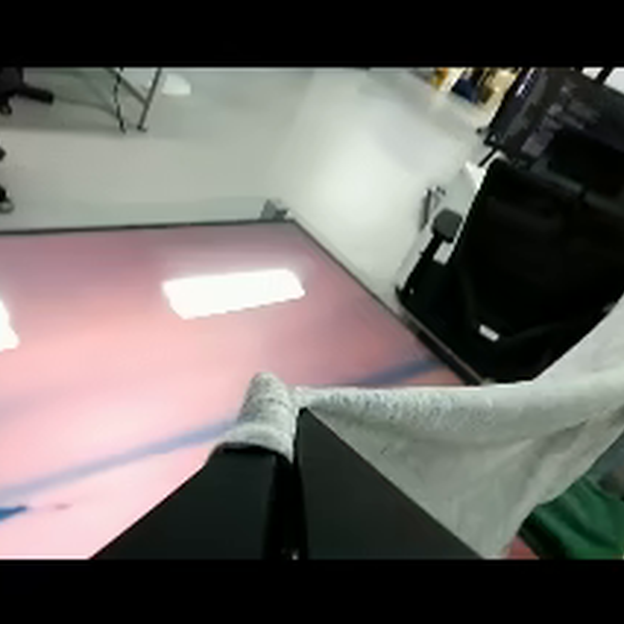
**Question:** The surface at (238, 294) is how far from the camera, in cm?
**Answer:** I'd estimate 121.4 cm.

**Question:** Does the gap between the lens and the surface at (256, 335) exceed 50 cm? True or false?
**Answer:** true

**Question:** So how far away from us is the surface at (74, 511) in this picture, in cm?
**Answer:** Its depth is about 74.3 cm.

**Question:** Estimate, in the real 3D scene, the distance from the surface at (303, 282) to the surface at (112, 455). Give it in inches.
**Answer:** About 23.9 in, straight-line.

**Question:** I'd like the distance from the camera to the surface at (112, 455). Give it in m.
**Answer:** About 0.823 m.

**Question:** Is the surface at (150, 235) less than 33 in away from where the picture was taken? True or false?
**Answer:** false

